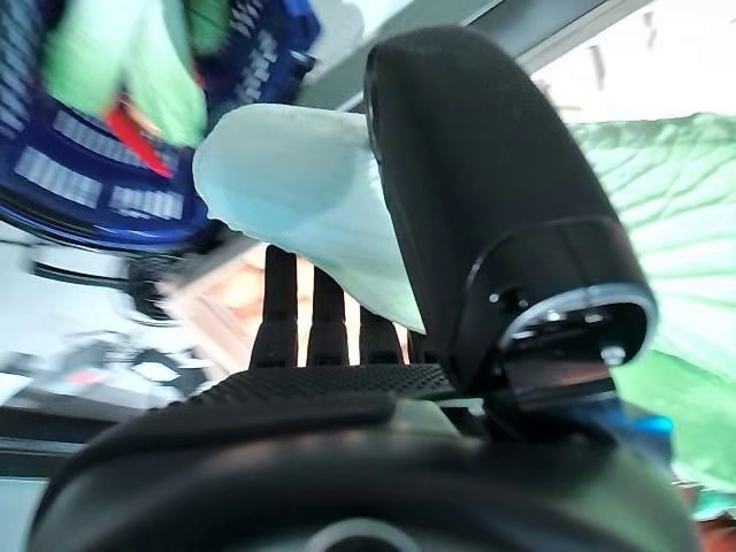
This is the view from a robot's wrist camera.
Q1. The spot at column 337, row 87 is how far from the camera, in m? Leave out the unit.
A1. 0.71

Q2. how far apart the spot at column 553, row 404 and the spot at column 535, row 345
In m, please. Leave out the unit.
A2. 0.01

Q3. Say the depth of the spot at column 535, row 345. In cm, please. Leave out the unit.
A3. 6

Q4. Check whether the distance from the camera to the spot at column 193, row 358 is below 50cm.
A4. no

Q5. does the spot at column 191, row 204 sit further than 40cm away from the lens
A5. yes

